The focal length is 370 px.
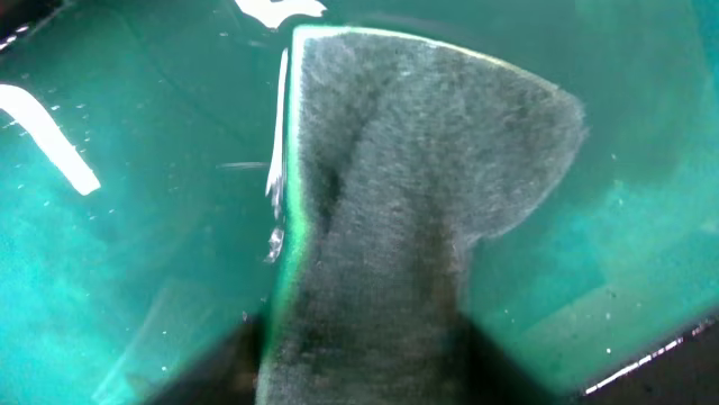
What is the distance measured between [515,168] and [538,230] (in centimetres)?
2.4

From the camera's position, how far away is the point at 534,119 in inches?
3.51

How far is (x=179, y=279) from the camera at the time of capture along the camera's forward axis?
97 mm

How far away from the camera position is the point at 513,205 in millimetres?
96

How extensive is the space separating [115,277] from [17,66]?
0.172 feet

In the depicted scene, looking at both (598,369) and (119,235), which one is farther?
(598,369)

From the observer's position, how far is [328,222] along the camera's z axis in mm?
85

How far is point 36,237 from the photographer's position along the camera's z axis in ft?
0.293

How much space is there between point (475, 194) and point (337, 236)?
0.036 metres

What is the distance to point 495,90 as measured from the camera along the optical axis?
0.280ft

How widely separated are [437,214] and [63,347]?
108mm

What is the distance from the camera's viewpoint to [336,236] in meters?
0.085

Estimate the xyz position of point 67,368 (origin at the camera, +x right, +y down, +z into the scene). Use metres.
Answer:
(-0.083, 0.047, 0.102)

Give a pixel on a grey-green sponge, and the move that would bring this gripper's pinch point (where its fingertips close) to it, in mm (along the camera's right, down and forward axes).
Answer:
(416, 169), offset (14, -42, -10)

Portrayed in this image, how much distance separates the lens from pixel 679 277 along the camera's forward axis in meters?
0.115

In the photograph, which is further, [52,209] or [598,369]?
[598,369]

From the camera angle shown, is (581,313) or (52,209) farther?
(581,313)

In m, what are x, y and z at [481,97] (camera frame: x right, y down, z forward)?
(0.028, -0.025, 0.085)
